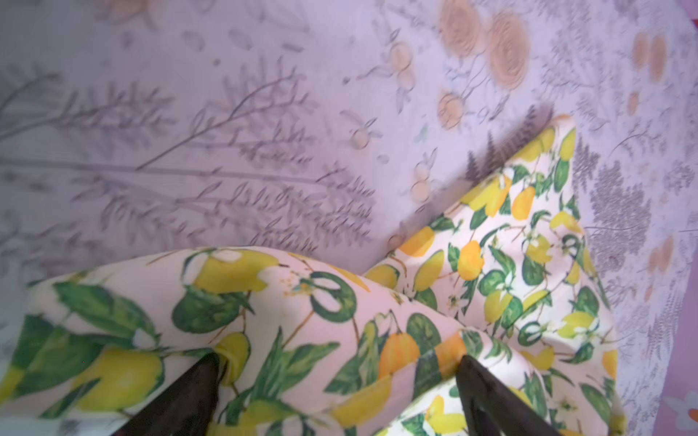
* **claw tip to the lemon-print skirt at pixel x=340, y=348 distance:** 3 cm
